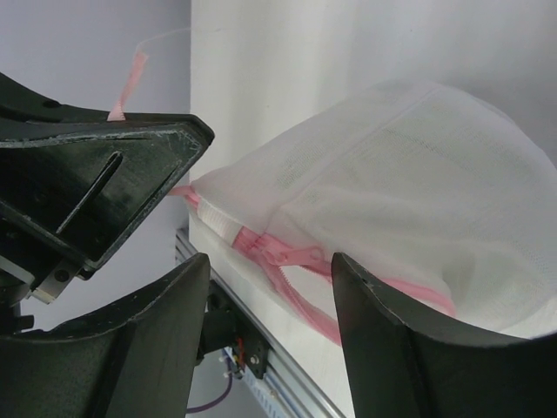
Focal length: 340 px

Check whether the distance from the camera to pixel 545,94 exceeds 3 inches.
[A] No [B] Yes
[B] Yes
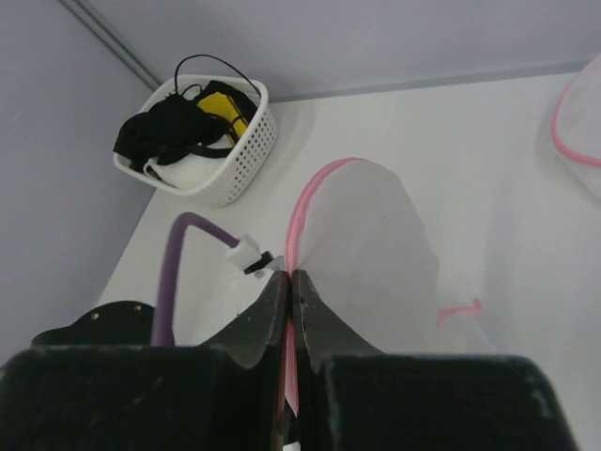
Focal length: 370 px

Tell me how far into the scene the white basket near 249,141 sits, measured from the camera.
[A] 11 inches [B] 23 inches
[B] 23 inches
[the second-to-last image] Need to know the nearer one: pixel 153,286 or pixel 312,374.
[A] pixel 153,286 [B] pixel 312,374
[A] pixel 153,286
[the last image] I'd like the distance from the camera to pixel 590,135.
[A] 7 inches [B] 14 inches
[B] 14 inches
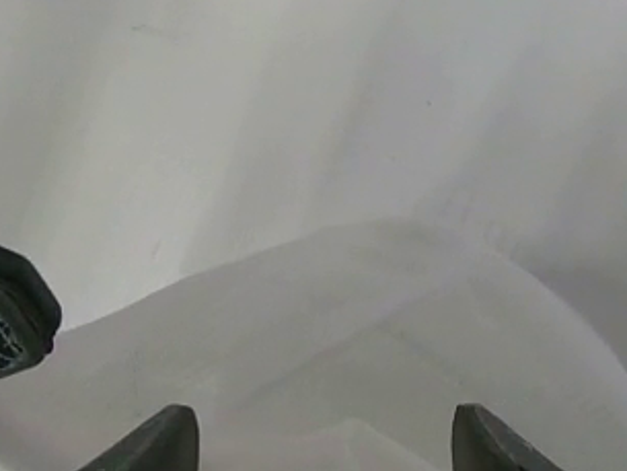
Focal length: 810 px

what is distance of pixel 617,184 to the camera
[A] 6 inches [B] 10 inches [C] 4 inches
[B] 10 inches
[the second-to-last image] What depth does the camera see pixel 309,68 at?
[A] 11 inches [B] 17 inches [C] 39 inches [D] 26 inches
[D] 26 inches
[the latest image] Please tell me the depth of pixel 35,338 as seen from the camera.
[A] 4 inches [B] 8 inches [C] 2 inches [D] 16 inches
[A] 4 inches
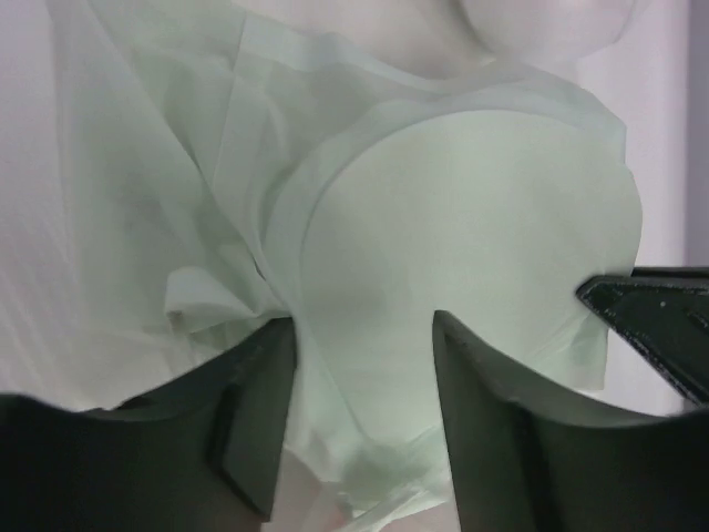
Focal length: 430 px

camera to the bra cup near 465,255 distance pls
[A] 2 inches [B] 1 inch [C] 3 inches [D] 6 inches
[D] 6 inches
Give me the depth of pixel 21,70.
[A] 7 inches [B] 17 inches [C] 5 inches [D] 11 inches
[C] 5 inches
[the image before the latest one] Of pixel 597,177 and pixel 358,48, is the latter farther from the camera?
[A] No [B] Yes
[B] Yes
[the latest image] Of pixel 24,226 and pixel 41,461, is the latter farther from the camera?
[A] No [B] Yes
[A] No
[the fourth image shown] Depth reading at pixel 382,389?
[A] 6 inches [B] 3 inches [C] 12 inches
[A] 6 inches
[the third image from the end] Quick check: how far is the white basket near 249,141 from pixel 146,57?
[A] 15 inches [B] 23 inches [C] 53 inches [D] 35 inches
[A] 15 inches
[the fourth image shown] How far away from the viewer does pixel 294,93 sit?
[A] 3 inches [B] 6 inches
[B] 6 inches
